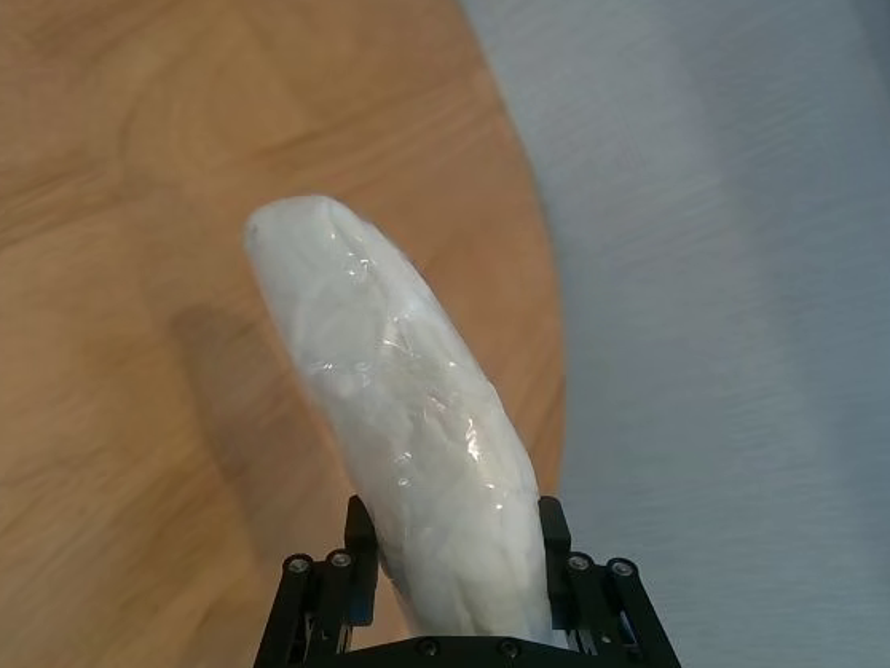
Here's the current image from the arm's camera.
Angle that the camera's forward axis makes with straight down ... 57 degrees
